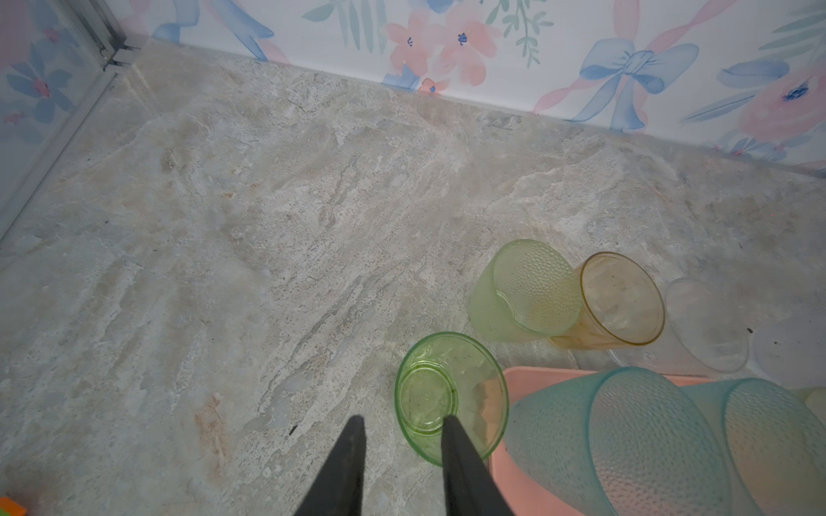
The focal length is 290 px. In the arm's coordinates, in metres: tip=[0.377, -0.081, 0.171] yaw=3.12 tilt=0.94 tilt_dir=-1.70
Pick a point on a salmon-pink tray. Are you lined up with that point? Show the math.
Salmon-pink tray: pixel (531, 499)
Where the gripper would land if lowered straight down: (373, 425)
Error right in the picture ≈ 0.127 m
Error up in the picture ≈ -0.049 m
Picture right, in the arm's axes = (cos(yaw), sin(yaw)) = (cos(3.12), sin(3.12)) = (-1.000, 0.022)
Picture up, in the arm's axes = (-sin(yaw), cos(yaw)) = (-0.022, -1.000)
Move = error right · picture right + error up · picture up = 0.127 · (-1.000, 0.022) + (-0.049) · (-0.022, -1.000) = (-0.126, 0.052) m
Target = tip + move = (0.377, -0.081) + (-0.126, 0.052) = (0.251, -0.029) m
Distance to move = √((-0.126)² + 0.052²) = 0.136 m
Lined up (within 0.02 m)? 0.136 ≥ 0.02, so no
